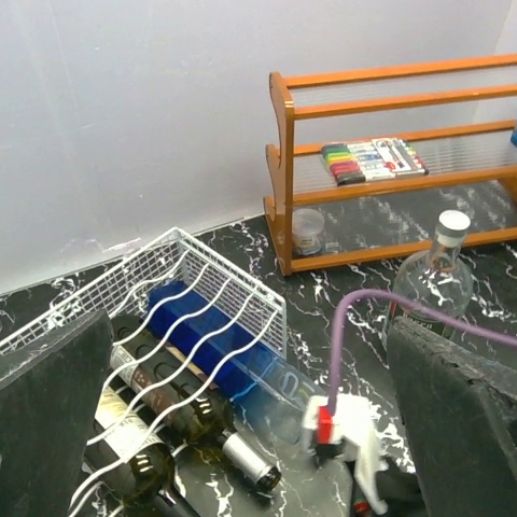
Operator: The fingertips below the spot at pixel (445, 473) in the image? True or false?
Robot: false
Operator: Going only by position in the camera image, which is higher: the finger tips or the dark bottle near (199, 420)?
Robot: the finger tips
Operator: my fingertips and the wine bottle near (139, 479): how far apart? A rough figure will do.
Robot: 42 centimetres
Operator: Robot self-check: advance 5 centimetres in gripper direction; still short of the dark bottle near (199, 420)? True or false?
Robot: true
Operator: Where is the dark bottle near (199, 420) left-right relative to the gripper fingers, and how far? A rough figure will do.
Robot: left 6 centimetres
